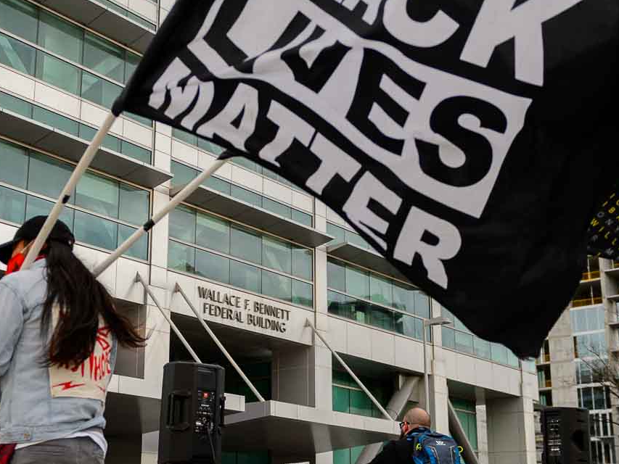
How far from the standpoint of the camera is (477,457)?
39357mm

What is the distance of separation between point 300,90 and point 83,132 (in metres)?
23.5

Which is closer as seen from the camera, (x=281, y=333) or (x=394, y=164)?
(x=394, y=164)

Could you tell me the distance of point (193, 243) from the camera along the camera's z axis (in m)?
28.9

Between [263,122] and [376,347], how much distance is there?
31639mm

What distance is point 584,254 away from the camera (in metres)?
3.74

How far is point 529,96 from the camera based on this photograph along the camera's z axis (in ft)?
12.3

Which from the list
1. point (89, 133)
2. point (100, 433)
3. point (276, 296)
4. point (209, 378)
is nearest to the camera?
point (100, 433)

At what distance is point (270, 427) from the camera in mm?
26312

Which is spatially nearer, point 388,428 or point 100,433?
point 100,433

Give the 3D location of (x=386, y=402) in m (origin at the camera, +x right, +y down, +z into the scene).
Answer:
(3.16, 7.09, 36.95)

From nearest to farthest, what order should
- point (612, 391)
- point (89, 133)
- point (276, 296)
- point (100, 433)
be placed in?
point (100, 433)
point (89, 133)
point (276, 296)
point (612, 391)

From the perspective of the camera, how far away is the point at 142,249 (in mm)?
26907

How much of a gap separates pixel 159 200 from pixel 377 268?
38.2ft

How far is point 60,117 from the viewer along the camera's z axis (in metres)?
25.7

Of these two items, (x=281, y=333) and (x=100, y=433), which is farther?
(x=281, y=333)

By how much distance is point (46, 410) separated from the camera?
11.1ft

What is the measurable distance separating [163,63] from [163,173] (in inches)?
937

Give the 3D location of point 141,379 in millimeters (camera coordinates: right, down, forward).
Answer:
(-4408, 3878, 22924)

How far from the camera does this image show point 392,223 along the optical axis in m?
3.77

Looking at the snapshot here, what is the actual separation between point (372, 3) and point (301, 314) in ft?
92.9

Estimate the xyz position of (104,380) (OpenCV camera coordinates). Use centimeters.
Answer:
(-87, 63, 369)

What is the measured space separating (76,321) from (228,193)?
88.6 feet
